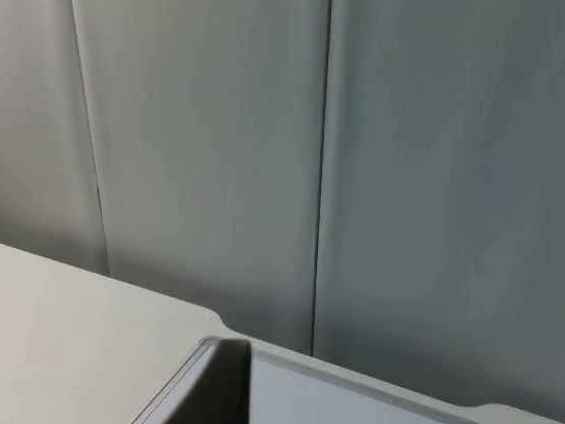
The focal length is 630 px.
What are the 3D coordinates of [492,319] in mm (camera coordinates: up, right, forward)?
(-137, 266, 803)

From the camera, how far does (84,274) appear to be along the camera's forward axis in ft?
3.421

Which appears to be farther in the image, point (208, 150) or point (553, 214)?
point (208, 150)

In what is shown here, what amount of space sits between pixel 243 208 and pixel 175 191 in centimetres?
12.1

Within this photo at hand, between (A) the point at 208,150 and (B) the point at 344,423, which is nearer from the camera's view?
(B) the point at 344,423

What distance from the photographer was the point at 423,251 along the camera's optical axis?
80.2 centimetres

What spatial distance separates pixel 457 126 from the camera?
705 mm

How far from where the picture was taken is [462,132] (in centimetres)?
70.5

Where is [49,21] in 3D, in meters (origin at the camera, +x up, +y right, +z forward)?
(0.275, -0.334, 0.908)

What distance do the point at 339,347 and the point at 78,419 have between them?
1.250 ft

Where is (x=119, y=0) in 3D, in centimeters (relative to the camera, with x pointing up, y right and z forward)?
(28.1, -21.5, 83.7)

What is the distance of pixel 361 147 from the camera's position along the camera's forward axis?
2.533 ft

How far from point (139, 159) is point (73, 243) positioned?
26.8 centimetres

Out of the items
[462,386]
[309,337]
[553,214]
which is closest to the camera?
[553,214]

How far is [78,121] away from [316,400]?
55.5cm

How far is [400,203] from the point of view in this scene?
783mm

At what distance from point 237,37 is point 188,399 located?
0.734 meters

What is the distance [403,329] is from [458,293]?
0.345 feet

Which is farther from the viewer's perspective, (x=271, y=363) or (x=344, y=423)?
(x=271, y=363)

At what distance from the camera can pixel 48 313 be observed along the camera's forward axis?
948 mm

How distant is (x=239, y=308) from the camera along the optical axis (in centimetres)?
100.8

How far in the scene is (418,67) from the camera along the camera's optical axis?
27.36 inches

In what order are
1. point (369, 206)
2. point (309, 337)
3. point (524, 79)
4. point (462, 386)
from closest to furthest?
point (524, 79), point (369, 206), point (462, 386), point (309, 337)
